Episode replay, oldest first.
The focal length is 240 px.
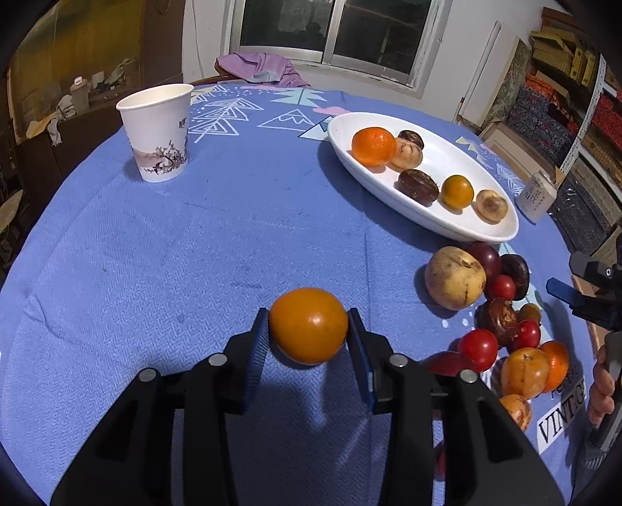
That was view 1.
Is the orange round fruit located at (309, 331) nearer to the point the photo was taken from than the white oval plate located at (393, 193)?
Yep
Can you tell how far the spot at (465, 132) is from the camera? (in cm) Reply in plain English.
The spot at (465, 132) is at a depth of 49.6 cm.
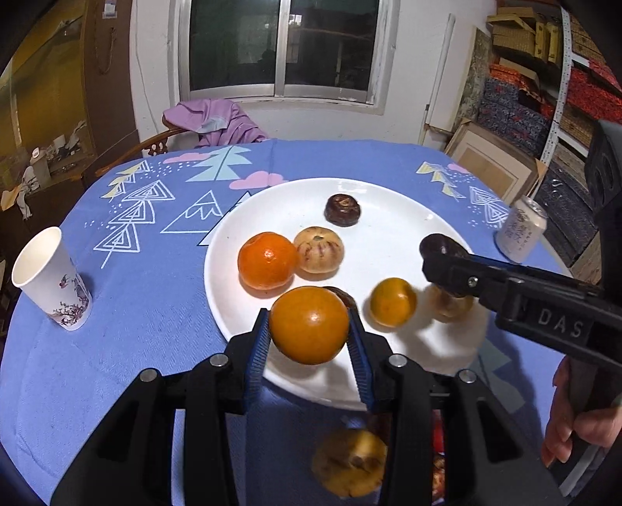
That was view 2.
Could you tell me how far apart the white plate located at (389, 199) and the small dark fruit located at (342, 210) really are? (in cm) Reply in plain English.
Taking depth into account, the white plate located at (389, 199) and the small dark fruit located at (342, 210) are 7.1 cm apart.
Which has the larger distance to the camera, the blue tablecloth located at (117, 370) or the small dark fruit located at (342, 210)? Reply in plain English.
Of the blue tablecloth located at (117, 370) and the small dark fruit located at (342, 210), the more distant from the viewpoint is the small dark fruit.
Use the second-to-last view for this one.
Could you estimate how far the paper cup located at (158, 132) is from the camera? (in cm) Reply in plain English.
From where the picture was taken, the paper cup located at (158, 132) is about 15.0 cm away.
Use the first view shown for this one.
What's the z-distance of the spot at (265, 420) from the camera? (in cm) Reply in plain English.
The range from the camera to the spot at (265, 420) is 9.6 cm.
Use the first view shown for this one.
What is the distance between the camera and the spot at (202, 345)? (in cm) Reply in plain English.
The image puts the spot at (202, 345) at a depth of 11.3 cm.
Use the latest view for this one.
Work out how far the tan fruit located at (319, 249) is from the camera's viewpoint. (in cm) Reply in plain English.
The tan fruit located at (319, 249) is at a depth of 18.8 cm.
